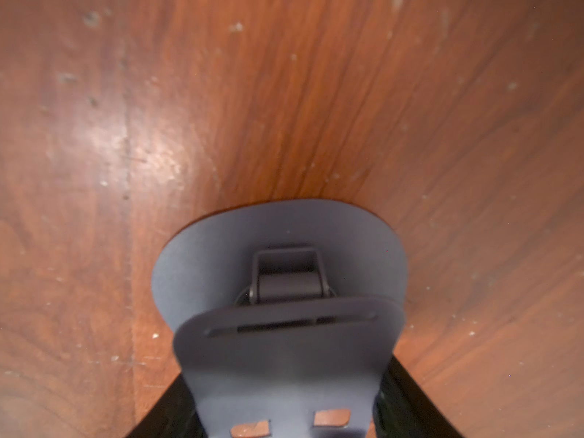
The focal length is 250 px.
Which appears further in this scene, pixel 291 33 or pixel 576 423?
pixel 576 423

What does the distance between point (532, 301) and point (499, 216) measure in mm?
50

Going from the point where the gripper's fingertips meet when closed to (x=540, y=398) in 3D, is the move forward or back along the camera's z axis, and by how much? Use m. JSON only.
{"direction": "forward", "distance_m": 0.052}

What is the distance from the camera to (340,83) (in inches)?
1.99

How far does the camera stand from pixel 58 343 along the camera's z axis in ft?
0.308

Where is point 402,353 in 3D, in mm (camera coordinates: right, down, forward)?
(49, 56, 110)

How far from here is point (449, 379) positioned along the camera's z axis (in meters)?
0.128

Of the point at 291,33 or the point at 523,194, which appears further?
the point at 523,194

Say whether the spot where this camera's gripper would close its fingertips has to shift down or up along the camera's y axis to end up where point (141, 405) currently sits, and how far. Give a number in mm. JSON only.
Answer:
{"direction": "down", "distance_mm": 39}

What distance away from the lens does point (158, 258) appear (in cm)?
7.1

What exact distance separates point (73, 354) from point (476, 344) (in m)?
0.169

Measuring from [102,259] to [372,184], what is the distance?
0.260ft

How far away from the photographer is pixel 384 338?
64mm

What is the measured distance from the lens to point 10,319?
85 millimetres

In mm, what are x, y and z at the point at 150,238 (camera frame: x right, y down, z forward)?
(-40, 5, 69)

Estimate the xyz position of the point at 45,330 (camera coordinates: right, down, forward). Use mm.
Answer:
(-88, 37, 89)

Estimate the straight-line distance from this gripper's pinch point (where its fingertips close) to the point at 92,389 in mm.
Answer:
97

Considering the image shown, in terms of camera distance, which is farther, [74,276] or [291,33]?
[74,276]

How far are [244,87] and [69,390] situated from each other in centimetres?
14.9

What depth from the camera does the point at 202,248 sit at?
2.72 inches

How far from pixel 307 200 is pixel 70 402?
15.2cm

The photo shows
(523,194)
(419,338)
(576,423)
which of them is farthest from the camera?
(576,423)

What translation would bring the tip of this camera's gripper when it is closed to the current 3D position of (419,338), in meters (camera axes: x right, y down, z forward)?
(0.053, -0.002, 0.008)

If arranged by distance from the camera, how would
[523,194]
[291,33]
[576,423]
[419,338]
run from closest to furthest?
[291,33] < [523,194] < [419,338] < [576,423]

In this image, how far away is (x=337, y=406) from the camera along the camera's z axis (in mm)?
79

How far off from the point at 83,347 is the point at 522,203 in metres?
0.157

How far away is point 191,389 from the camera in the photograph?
6.6cm
